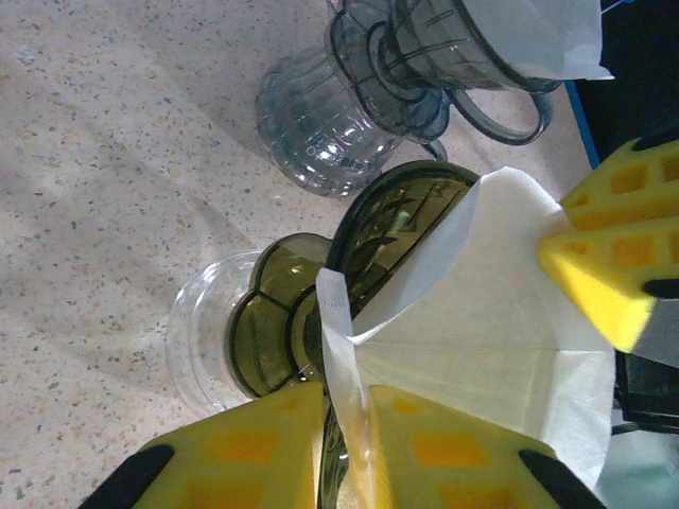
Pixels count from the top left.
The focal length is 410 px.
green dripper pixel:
(398, 217)
